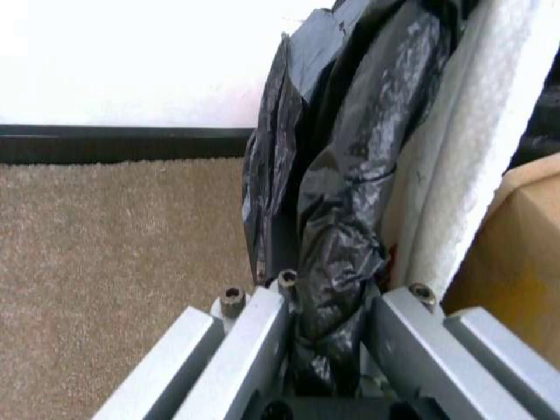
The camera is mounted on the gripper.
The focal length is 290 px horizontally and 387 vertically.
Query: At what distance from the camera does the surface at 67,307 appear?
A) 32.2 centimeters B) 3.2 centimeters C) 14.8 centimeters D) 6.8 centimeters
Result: A
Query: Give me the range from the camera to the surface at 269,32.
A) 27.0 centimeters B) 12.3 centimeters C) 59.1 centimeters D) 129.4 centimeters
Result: A
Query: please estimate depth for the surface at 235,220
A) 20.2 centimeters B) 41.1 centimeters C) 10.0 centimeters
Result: B
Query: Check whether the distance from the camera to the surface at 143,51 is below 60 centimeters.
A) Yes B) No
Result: A
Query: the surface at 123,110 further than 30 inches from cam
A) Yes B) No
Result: B
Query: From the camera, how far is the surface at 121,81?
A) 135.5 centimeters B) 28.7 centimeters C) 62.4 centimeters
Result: B
